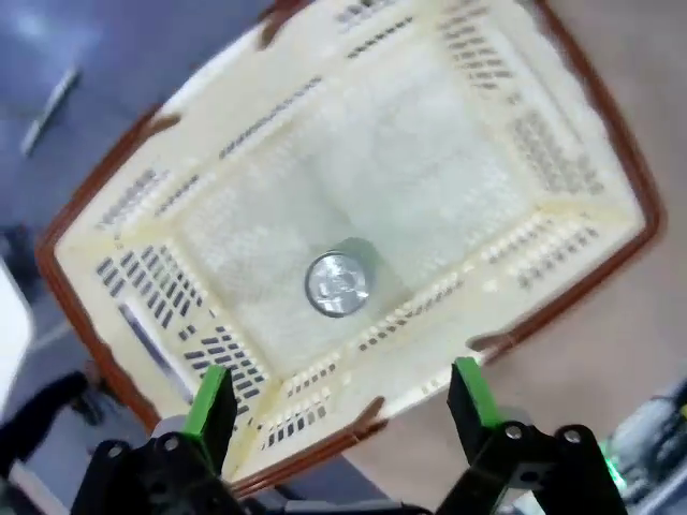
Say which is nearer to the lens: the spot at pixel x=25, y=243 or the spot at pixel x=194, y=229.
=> The spot at pixel x=194, y=229 is in front.
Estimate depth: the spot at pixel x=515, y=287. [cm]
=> Roughly 27.0 cm.
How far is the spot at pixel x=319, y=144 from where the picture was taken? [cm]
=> It's roughly 39.8 cm from the lens.
